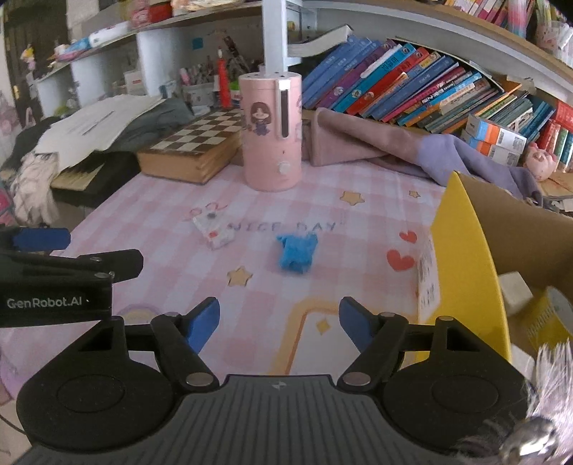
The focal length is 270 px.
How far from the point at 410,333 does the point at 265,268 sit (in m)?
0.209

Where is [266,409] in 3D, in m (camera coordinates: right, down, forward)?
(-0.002, 0.036, 0.048)

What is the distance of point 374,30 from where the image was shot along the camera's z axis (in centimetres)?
51.7

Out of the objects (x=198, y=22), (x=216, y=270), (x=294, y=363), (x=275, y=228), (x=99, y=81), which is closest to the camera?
(x=294, y=363)

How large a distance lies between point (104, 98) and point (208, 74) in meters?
0.530

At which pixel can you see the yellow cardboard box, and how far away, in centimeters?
(466, 258), 15.2 centimeters

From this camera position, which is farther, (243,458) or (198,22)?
(198,22)

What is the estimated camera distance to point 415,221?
0.333 m

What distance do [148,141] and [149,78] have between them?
1.062 ft

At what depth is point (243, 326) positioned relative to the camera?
9.04 inches

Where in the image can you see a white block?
(516,292)

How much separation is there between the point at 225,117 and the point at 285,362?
49.4 cm

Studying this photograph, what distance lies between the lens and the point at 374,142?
41.7 cm

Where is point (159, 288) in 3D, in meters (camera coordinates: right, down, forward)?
(-0.125, 0.053, 0.260)

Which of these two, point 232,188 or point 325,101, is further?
point 325,101

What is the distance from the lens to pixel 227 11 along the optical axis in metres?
0.473

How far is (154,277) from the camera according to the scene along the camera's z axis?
271mm

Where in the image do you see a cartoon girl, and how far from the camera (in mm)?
[260, 114], 309 mm

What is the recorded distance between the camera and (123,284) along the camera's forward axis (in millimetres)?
262

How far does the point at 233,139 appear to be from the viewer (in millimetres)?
444
